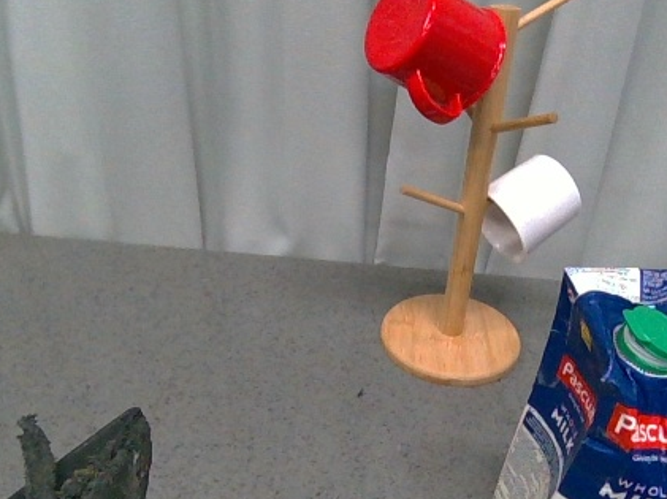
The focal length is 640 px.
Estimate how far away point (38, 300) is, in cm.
62.1
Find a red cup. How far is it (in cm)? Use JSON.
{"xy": [438, 45], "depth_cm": 40.0}
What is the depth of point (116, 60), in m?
0.621
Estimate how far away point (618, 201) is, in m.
0.660
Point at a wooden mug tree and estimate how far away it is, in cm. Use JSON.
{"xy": [444, 338], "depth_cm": 58.7}
